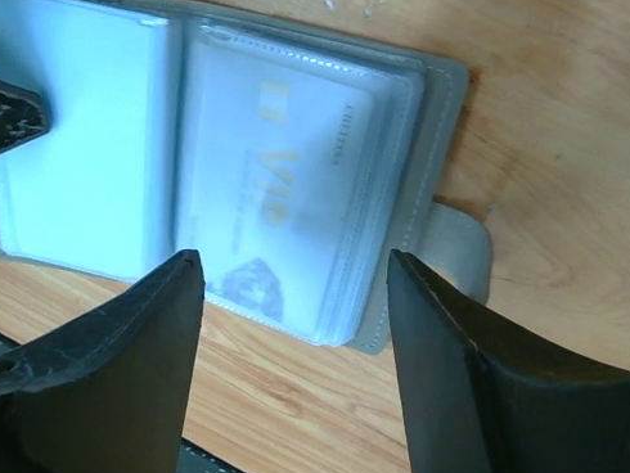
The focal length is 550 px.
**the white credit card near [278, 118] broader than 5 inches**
no

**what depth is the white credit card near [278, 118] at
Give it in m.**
0.155 meters

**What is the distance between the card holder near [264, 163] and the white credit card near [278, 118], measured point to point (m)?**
0.015 meters

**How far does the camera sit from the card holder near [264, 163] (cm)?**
16.2 centimeters

